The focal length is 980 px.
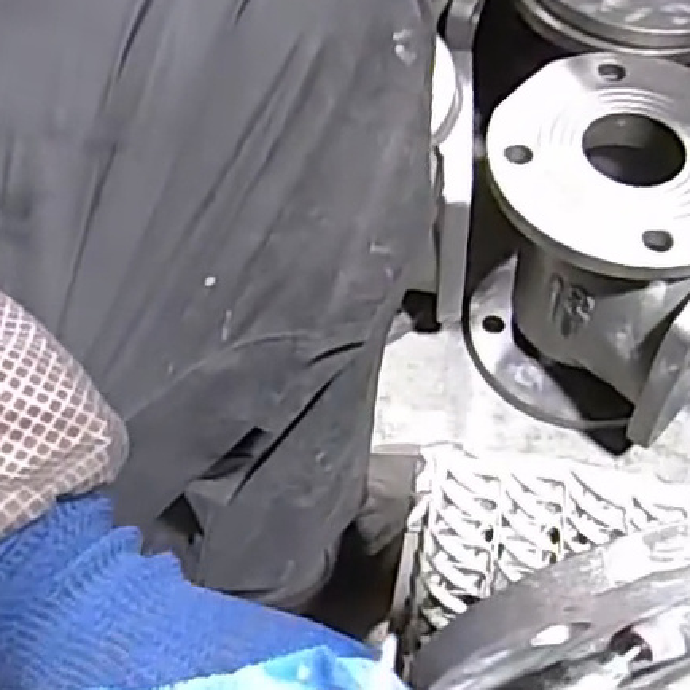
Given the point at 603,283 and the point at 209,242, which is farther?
the point at 603,283

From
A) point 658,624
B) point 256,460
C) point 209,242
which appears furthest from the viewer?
point 256,460

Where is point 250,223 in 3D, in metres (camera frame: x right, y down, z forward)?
(-0.030, -0.039, 0.318)

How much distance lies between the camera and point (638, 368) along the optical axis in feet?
1.969

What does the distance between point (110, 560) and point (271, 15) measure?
0.527 feet

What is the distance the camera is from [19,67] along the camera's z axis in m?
0.297

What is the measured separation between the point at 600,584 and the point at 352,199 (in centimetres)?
14.9

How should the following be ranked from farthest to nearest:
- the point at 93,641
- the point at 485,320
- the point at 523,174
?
the point at 485,320 → the point at 523,174 → the point at 93,641

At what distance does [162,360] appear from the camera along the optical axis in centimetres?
33.0

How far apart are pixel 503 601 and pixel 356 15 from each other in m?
0.181

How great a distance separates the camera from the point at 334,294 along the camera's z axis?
0.334 metres

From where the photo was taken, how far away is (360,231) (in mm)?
331

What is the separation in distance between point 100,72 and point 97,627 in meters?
0.154

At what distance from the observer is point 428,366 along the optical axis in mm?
745

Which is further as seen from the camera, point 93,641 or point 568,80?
point 568,80

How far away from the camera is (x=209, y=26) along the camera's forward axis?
0.289 metres

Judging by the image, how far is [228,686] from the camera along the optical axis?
0.765ft

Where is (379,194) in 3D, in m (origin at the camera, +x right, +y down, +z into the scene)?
(0.012, -0.050, 0.329)

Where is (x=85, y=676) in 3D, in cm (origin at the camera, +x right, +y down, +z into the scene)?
(-6.1, 7.9, 23.8)

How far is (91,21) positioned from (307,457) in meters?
0.222

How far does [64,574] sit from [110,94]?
0.136 metres

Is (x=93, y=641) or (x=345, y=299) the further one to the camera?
(x=345, y=299)

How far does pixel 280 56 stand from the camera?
0.971ft
